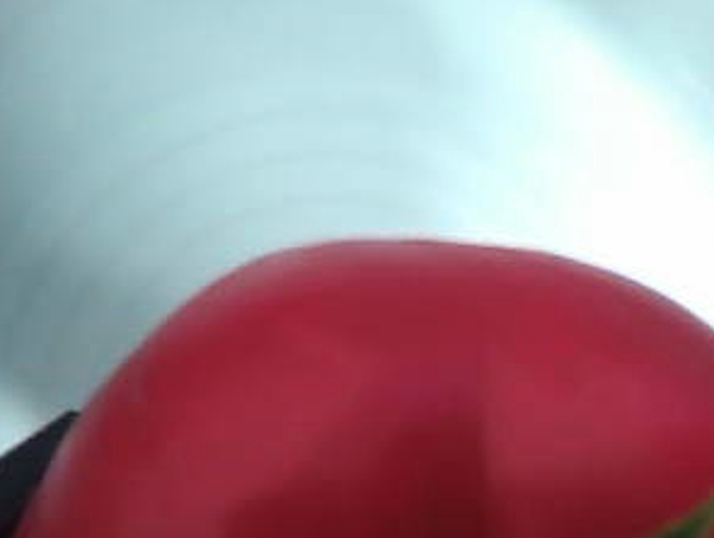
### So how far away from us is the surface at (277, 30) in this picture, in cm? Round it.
Somewhere near 16 centimetres.

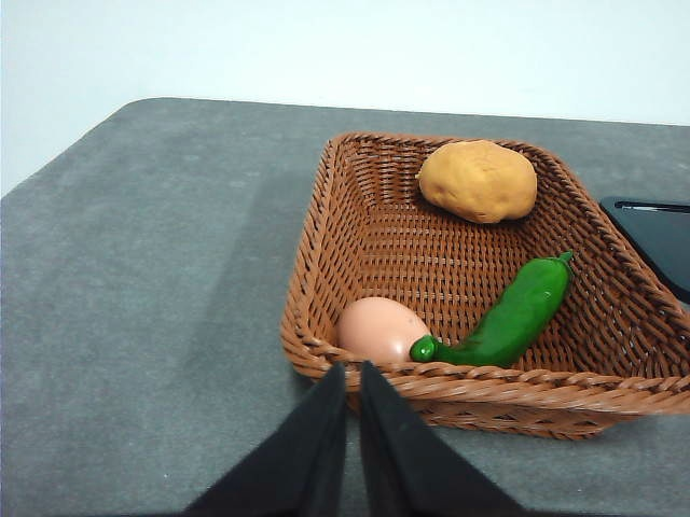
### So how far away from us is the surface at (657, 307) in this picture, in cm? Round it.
Somewhere near 25 centimetres.

